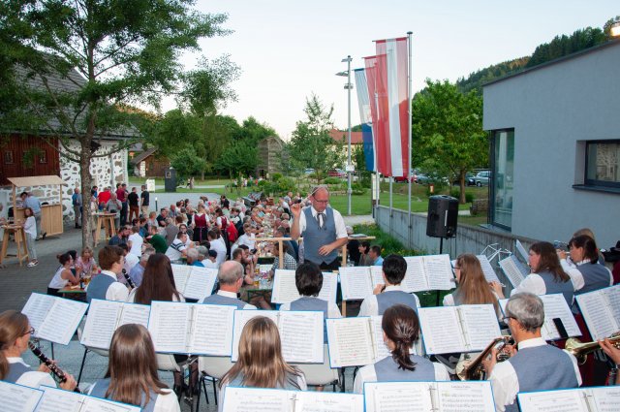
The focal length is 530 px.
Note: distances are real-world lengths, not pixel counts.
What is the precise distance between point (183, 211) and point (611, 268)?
14.3 m

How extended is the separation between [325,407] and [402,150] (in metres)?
12.4

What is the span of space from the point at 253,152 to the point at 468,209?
112 ft

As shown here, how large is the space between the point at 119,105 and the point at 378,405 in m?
11.2

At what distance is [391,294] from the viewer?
5.25 meters

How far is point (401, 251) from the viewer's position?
50.6 feet

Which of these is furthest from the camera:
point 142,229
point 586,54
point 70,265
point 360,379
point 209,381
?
point 142,229

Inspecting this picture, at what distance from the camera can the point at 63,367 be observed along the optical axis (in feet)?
23.6

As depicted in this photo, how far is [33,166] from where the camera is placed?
65.3 ft

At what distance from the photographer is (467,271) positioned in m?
5.41

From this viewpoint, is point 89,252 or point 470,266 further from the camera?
point 89,252

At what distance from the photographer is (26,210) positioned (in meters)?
13.9

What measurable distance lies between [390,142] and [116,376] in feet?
41.1

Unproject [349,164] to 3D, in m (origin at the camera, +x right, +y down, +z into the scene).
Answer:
(2.03, -2.16, 27.64)

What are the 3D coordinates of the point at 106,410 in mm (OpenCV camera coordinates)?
(-1206, 1208, 3158)

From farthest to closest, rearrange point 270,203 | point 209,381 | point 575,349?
point 270,203
point 209,381
point 575,349

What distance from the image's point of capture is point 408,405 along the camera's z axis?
10.6 feet

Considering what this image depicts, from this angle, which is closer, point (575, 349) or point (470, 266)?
point (575, 349)

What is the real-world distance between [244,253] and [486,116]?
10.1m

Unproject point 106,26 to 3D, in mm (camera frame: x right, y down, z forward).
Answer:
(-4572, -4018, 11977)

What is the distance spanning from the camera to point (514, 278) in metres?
7.00

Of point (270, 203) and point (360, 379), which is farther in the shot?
point (270, 203)

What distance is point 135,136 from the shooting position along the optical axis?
525 inches
